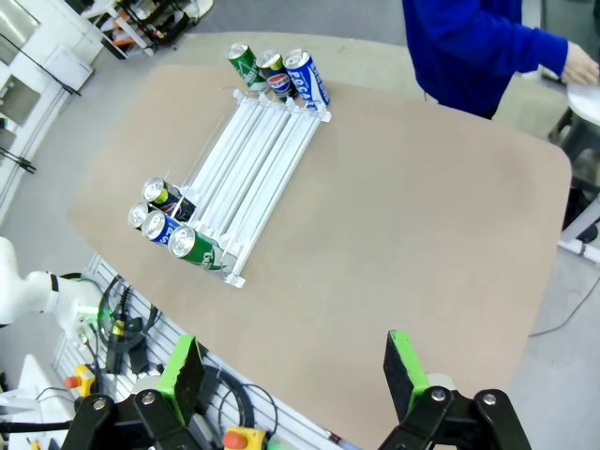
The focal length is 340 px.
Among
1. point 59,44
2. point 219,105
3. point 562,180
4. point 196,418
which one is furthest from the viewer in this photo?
point 59,44

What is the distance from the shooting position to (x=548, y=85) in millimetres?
1386

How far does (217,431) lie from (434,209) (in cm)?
65.1

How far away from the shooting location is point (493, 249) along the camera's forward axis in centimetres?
47.4

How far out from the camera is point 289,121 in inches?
26.87

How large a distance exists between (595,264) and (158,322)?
5.566 feet

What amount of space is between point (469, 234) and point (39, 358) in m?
2.96

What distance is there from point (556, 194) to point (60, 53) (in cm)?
419.1

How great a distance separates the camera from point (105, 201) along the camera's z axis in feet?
2.76

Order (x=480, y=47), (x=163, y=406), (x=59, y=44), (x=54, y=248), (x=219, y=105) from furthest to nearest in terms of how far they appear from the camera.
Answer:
(x=59, y=44) > (x=54, y=248) > (x=219, y=105) > (x=480, y=47) > (x=163, y=406)

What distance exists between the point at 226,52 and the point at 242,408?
2.42 meters

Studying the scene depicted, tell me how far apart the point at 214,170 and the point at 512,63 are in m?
0.65

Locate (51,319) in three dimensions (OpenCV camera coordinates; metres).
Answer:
(-1.924, 0.658, 2.078)

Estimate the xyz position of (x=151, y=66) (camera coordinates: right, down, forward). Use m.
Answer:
(-1.349, -1.513, 2.626)

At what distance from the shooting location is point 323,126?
2.146ft

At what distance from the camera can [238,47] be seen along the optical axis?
2.086ft

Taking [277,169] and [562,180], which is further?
[277,169]

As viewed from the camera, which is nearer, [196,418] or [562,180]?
[562,180]

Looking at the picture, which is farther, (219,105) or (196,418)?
(219,105)

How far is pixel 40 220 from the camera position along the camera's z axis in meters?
2.54

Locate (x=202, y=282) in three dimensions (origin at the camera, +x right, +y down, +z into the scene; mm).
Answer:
(-189, 94, 638)

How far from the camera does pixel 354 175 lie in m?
0.60

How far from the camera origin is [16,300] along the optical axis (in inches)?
24.16
